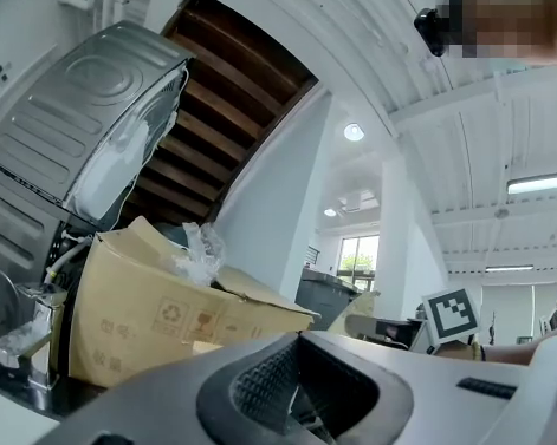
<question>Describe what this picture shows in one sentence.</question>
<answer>A low wide-angle view of a bright indoor space with white walls and ceiling, where an open cardboard box with clear plastic sits beside a grey metal appliance or panel on the left, with the gripper in the foreground and a black-and-white square marker on the right.</answer>
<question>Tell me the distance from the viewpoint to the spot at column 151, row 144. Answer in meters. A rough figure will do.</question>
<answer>0.9 meters</answer>
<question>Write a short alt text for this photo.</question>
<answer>An open cardboard box beside a grey metal appliance in a white-walled room, seen from behind a gripper.</answer>
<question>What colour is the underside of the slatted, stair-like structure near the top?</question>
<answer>Dark brown</answer>
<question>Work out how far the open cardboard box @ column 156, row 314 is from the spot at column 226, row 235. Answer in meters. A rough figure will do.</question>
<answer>1.4 meters</answer>
